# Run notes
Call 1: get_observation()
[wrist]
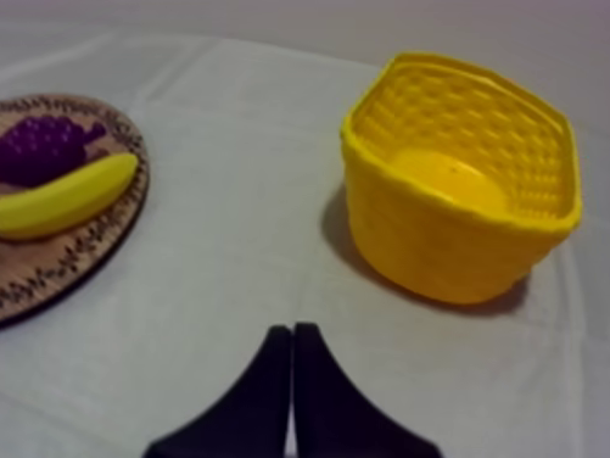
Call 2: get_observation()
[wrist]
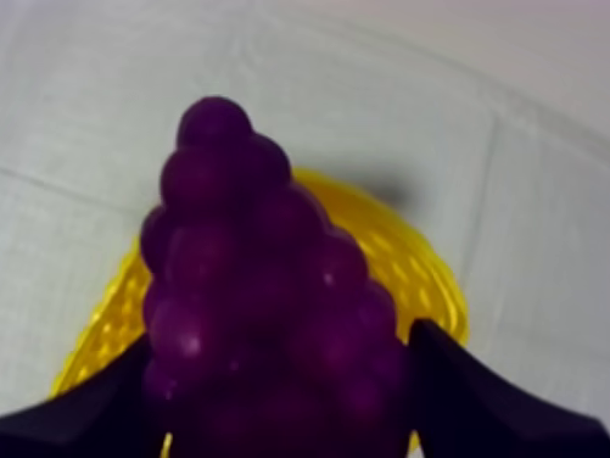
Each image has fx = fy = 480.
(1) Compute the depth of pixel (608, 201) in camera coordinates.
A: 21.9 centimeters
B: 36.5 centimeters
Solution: B
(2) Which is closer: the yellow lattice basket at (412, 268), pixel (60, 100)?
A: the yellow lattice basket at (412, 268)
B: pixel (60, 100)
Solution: A
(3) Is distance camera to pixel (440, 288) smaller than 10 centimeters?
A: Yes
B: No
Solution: B
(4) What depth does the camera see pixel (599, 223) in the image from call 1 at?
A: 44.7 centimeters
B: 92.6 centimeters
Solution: A
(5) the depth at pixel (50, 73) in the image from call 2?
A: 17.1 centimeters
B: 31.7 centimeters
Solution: B
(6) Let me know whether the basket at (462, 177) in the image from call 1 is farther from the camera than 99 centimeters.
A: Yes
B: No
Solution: B
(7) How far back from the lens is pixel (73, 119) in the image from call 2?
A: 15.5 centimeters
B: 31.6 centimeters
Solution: B
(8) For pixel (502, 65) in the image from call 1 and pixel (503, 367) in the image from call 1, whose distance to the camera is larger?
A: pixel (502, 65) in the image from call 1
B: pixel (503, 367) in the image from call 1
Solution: A
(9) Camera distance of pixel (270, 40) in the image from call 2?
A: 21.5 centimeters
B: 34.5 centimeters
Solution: B
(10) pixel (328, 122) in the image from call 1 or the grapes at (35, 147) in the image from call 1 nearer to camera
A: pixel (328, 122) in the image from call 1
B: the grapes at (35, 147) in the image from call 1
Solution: B
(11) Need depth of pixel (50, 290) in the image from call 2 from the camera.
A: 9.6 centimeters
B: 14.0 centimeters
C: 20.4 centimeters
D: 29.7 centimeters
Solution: D
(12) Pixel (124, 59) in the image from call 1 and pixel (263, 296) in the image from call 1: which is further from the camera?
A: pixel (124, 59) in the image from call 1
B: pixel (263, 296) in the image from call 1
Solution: A
